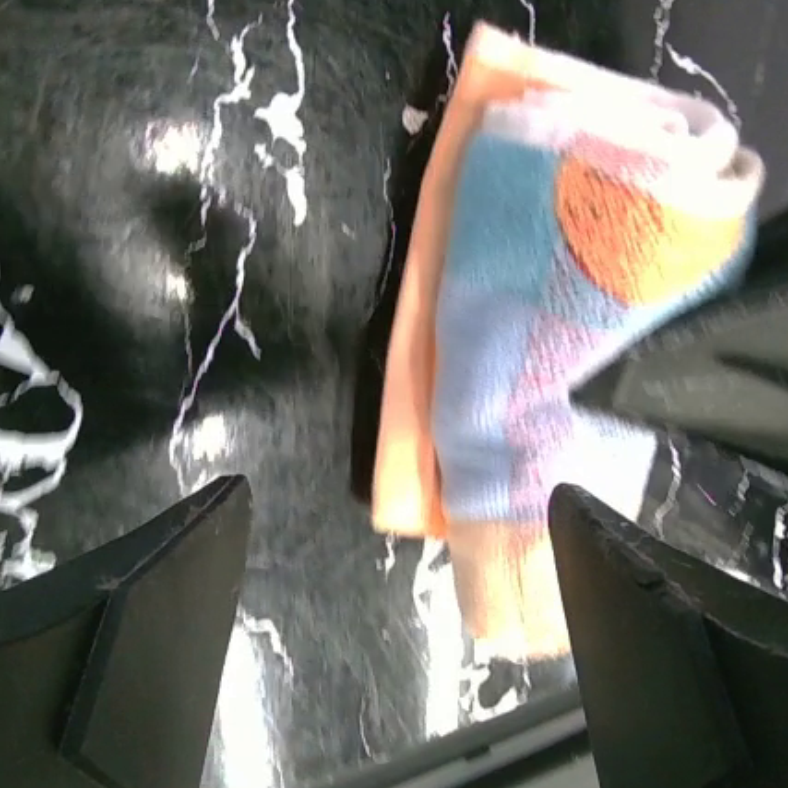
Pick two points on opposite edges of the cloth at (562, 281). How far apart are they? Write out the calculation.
Actual size: about 12.4 cm
Edge pixels: (457, 590), (632, 78)
Apparent size = sqrt((632 - 457)^2 + (590 - 78)^2) = 541 px
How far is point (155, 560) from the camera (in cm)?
9.8
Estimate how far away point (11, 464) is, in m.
0.151
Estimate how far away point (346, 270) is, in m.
0.171
